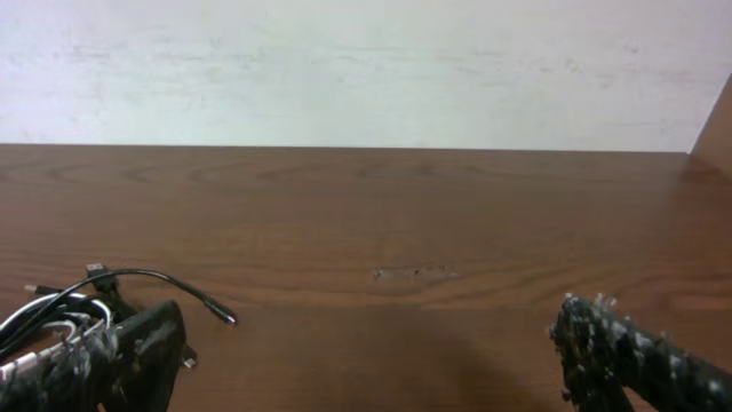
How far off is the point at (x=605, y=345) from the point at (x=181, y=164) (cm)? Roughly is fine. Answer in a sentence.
Going straight from the point at (x=181, y=164) to the point at (x=605, y=345) covers 58 centimeters.

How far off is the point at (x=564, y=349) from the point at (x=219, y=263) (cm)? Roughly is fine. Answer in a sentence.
Going straight from the point at (x=219, y=263) to the point at (x=564, y=349) covers 34 centimeters.

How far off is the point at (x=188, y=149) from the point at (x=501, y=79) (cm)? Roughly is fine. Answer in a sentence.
Going straight from the point at (x=501, y=79) to the point at (x=188, y=149) covers 50 centimeters.

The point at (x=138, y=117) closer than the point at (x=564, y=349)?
Nope

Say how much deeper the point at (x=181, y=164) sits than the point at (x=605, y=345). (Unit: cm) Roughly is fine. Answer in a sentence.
The range offset of the point at (x=181, y=164) beyond the point at (x=605, y=345) is 47 centimeters.

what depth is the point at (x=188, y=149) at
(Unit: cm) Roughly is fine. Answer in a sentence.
The camera sees the point at (x=188, y=149) at a depth of 59 centimeters.

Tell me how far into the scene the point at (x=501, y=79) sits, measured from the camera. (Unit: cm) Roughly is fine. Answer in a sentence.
The point at (x=501, y=79) is at a depth of 55 centimeters.

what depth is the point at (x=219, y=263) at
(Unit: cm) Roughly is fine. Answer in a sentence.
From the look of it, the point at (x=219, y=263) is 37 centimeters from the camera.

